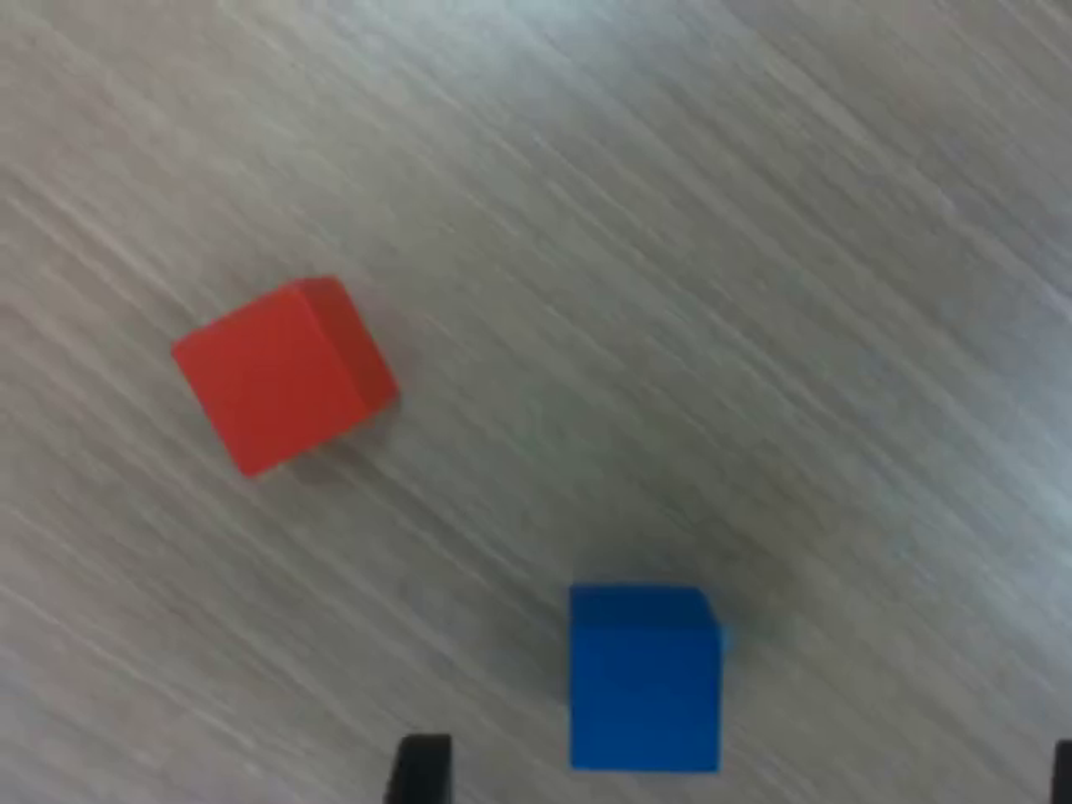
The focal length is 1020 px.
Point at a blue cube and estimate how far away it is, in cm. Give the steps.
Position in the image: (645, 644)
Opposite edges: (644, 771), (648, 585)
Span in the image = √((648 − 644)² + (771 − 585)²) = 186 px
Real span ≈ 3.4 cm
Depth = focal length × real span ÷ span in the image = 1020 × 3.4 ÷ 186 = 18.6 cm
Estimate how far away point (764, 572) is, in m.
0.20
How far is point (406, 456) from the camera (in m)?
0.20
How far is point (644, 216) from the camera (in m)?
0.19
